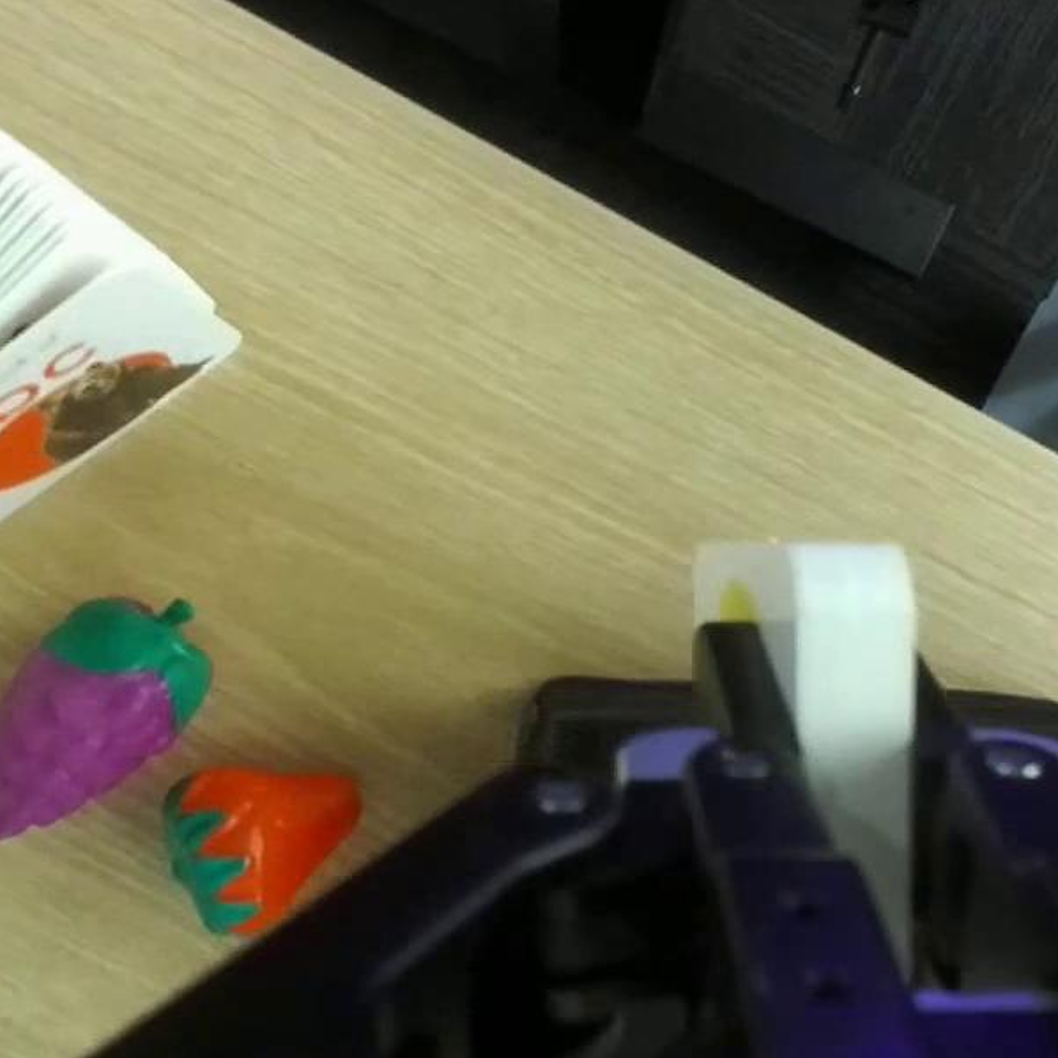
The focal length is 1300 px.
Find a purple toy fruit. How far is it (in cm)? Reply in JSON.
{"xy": [82, 720], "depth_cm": 32.1}
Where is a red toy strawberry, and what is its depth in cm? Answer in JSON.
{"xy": [260, 844], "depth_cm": 32.7}
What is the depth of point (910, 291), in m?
1.196
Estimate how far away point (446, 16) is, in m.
1.147
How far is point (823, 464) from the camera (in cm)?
37.1
